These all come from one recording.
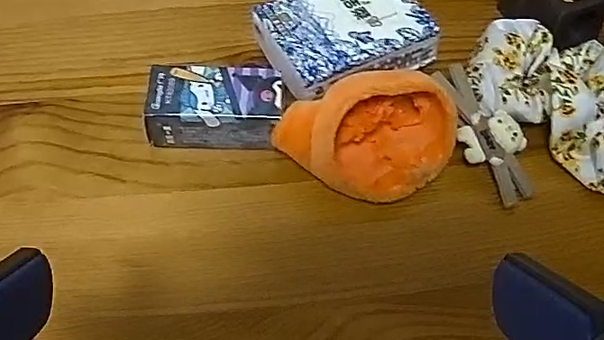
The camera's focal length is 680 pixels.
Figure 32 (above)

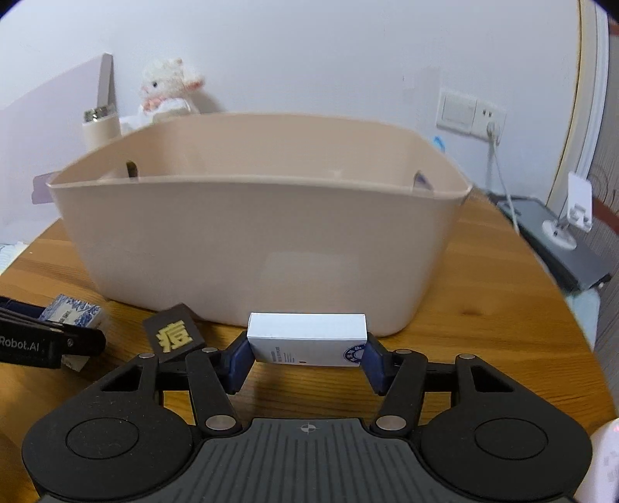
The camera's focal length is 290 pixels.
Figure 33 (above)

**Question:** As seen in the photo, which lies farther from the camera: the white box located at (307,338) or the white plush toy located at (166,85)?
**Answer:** The white plush toy

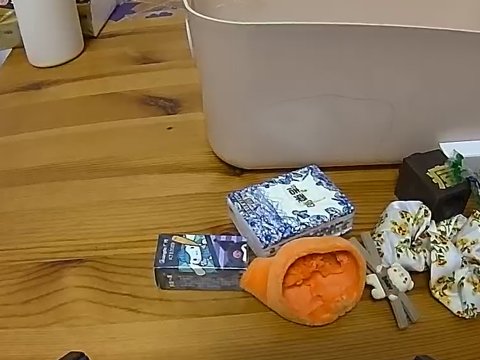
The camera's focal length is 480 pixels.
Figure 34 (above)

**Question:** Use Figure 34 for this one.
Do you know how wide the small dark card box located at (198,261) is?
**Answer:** About 3.1 centimeters

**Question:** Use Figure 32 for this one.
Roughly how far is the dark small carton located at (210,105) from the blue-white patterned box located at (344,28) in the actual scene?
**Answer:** About 6.2 centimeters

